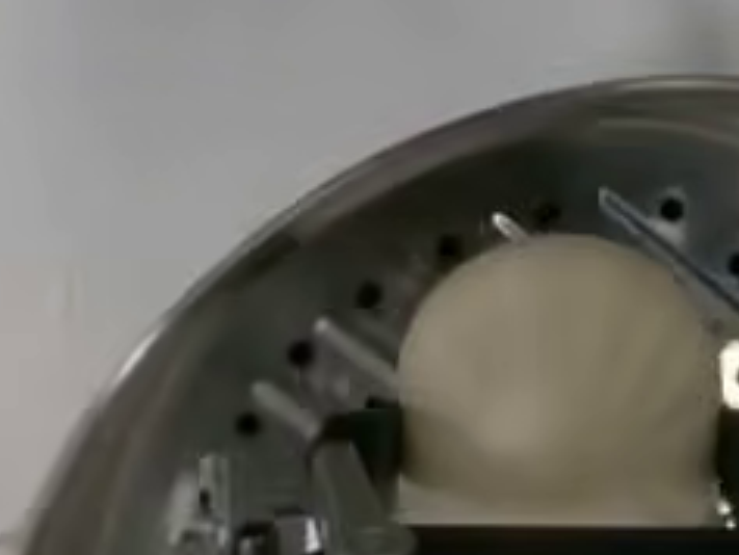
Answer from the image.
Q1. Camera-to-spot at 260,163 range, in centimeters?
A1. 41.7cm

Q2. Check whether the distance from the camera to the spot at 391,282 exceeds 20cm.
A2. yep

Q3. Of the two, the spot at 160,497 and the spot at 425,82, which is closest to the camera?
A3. the spot at 160,497

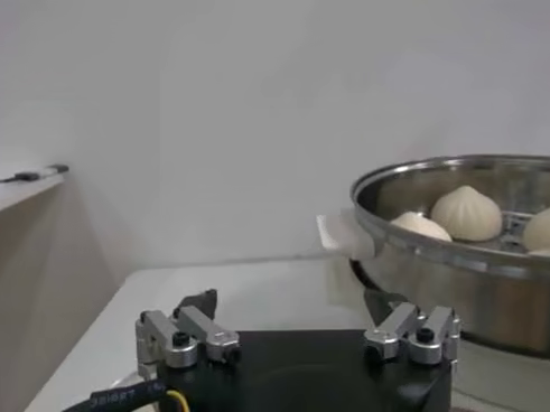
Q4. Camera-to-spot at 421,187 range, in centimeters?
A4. 46.3cm

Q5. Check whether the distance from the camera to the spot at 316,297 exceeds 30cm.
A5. yep

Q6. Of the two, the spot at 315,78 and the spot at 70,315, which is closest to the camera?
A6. the spot at 315,78

